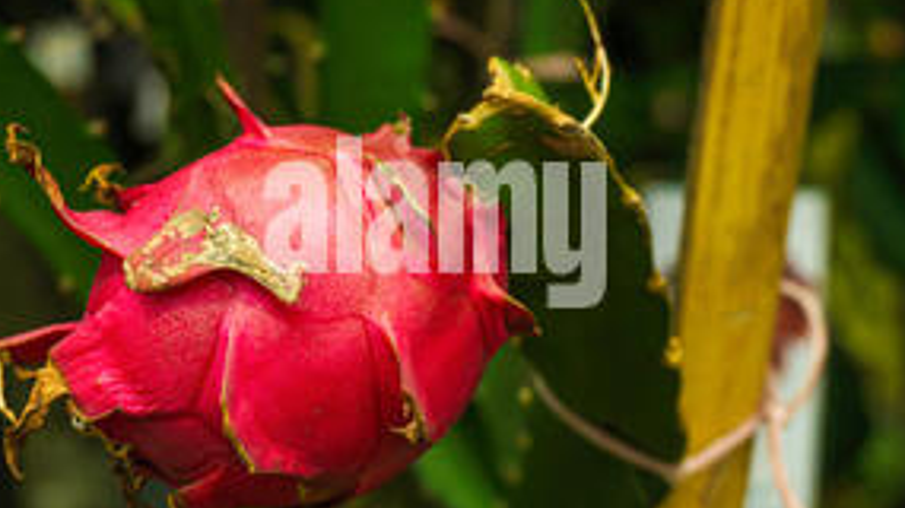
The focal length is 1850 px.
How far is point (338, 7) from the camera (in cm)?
52.2
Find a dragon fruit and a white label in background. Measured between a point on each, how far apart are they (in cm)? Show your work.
Dragon fruit: at (268, 319), depth ≈ 36.7 cm
White label in background: at (792, 373), depth ≈ 59.9 cm
Offset in the image plane ≈ 15.1 cm
Depth offset = 59.9 - 36.7 = 23.2 cm
Distance = √(offset in the image plane² + depth offset²) = √(15.1² + 23.2²) = 27.7 cm
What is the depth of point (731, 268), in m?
0.464
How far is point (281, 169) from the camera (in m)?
0.379
